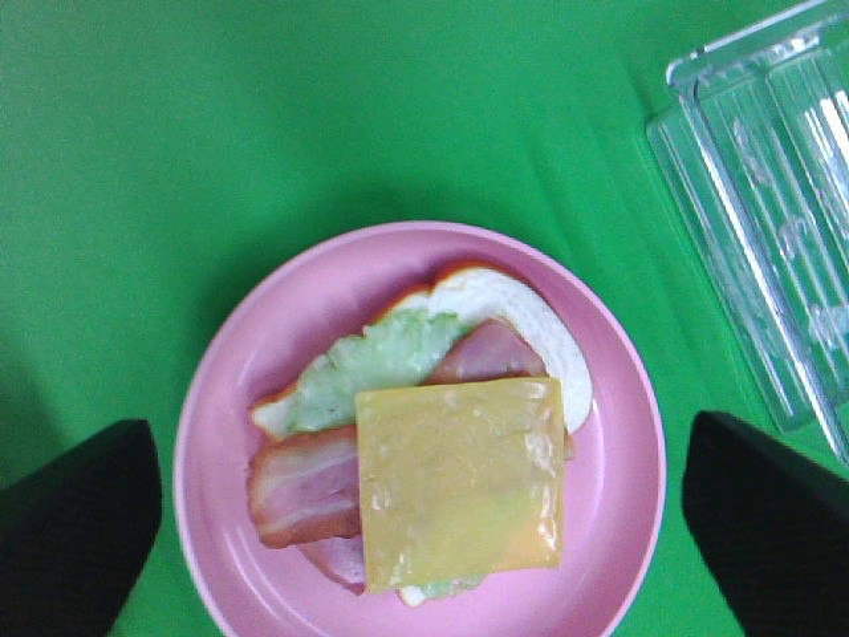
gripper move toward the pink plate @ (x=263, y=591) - Left: 6.4cm; down: 14.2cm; forward: 11.1cm.
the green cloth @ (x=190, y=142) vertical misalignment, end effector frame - Up: 2.9cm.
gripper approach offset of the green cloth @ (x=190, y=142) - 19.8cm.
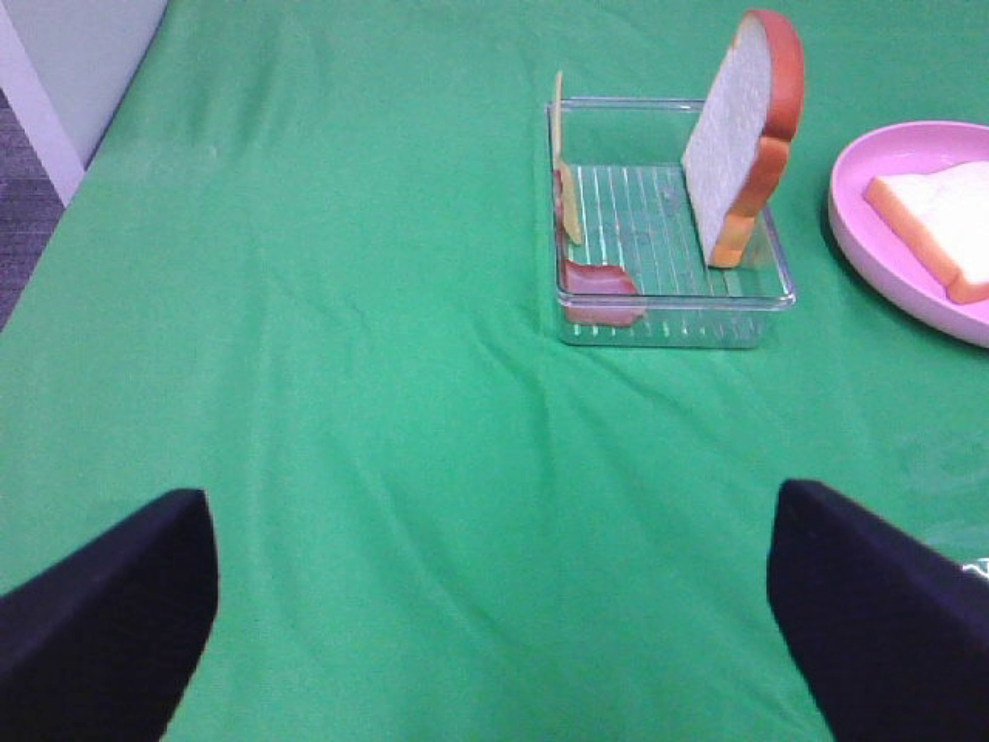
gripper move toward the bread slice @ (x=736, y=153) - Right: 15.3cm; up: 1.2cm; forward: 36.9cm.
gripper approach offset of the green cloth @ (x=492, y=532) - 22.2cm.
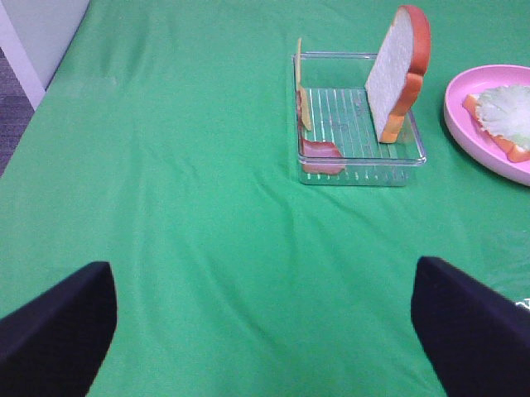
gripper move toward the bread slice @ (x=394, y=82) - Right: 15.3cm; up: 1.2cm; forward: 36.8cm.
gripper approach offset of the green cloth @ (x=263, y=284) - 22.2cm.
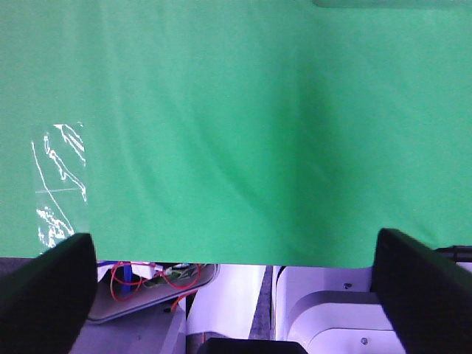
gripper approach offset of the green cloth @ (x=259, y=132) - 21.0cm.
